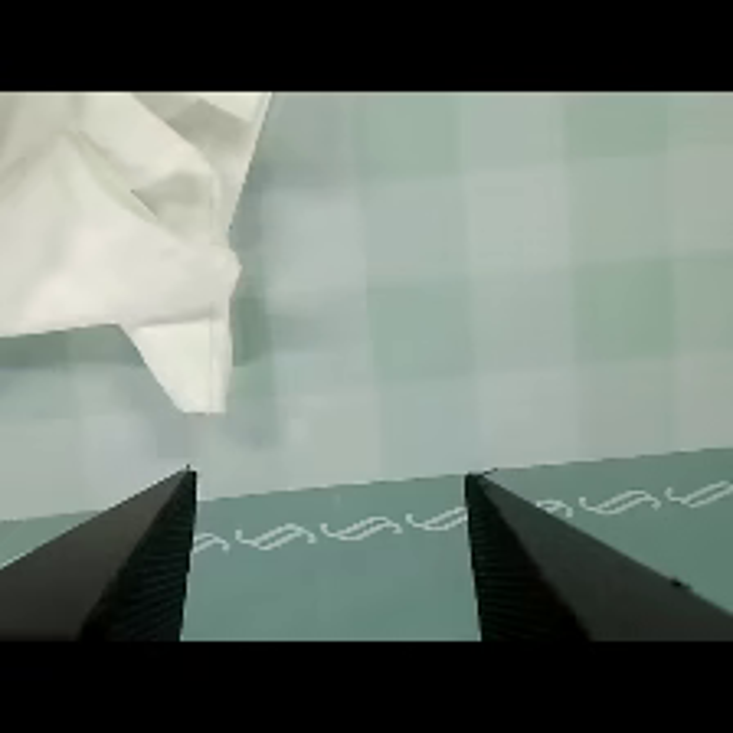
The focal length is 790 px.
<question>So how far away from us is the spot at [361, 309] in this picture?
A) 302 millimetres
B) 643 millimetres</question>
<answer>A</answer>
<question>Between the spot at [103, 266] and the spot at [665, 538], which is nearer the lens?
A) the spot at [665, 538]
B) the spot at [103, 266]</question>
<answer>B</answer>
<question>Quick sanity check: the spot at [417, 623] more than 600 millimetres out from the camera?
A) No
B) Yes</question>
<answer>A</answer>
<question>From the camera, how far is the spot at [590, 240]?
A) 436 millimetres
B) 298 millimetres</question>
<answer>B</answer>
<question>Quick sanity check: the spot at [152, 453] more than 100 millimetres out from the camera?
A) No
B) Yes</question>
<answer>B</answer>
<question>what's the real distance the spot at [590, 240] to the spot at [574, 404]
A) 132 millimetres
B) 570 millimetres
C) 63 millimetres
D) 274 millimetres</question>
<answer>C</answer>
